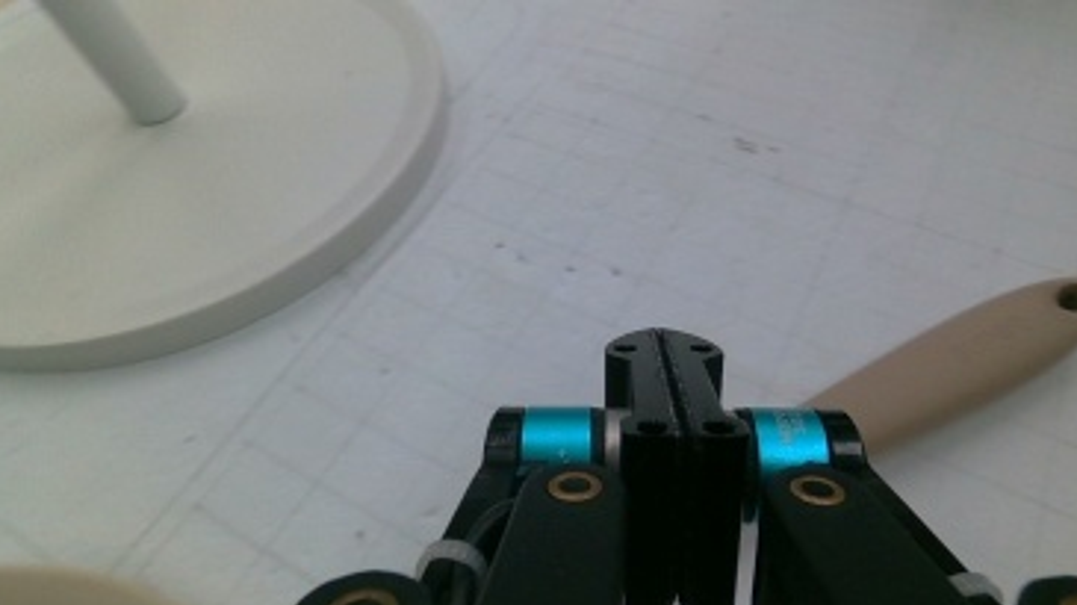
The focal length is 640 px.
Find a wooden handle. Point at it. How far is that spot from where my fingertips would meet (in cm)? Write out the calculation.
Where the fingertips would meet: at (650, 396), depth ≈ 11.4 cm
Wooden handle: at (989, 346), depth ≈ 16.8 cm
Ahead = object depth - fingertip depth = 16.8 - 11.4 = 5.4 cm
Right of the fingertips ≈ 9.4 cm
Down from the fingertips ≈ -0.9 cm
Straight-line distance = √(ahead² + right² + down²) = √(5.4² + 9.4² + (-0.9)²) = 10.9 cm
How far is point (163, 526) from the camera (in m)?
0.159
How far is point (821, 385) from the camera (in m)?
0.177
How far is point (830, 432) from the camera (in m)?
0.080
